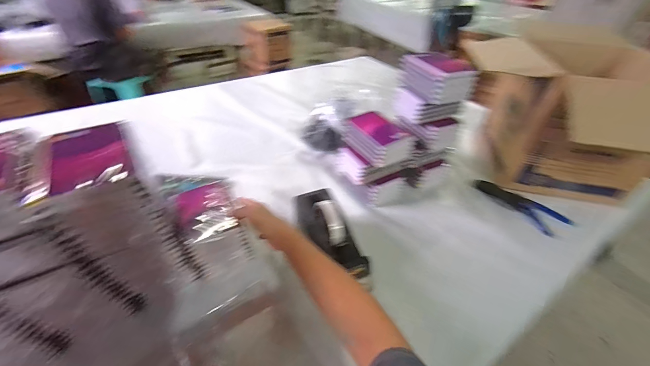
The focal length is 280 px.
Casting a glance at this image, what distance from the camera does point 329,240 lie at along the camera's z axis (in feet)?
1.611

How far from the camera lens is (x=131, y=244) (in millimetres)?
367

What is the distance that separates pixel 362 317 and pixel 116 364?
1.196 ft

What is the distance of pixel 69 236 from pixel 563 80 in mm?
821

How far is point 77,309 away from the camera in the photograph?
0.385 meters

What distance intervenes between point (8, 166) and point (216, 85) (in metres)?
0.933

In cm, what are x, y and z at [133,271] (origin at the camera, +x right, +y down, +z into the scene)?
(-27.2, 12.6, 39.9)

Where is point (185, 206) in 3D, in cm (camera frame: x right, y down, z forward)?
(-25.3, 4.2, 51.1)

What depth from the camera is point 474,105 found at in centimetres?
83.8

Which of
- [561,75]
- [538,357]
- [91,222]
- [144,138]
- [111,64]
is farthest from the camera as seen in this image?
[111,64]

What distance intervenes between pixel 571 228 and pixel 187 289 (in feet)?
2.584

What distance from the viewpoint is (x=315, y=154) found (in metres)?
0.824

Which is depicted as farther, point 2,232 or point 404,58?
point 404,58

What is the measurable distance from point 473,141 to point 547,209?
309 mm

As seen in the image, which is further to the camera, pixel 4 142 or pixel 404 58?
pixel 404 58

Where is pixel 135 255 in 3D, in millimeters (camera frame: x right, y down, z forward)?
(-256, 98, 381)

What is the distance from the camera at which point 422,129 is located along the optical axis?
2.082 ft

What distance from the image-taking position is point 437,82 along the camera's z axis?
0.549 metres

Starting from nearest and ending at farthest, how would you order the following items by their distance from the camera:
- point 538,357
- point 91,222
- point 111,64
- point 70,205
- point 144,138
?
1. point 70,205
2. point 91,222
3. point 144,138
4. point 538,357
5. point 111,64

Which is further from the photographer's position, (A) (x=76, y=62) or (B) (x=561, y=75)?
(A) (x=76, y=62)

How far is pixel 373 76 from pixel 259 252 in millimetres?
1369

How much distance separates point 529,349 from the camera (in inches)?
50.89

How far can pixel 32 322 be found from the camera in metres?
0.362
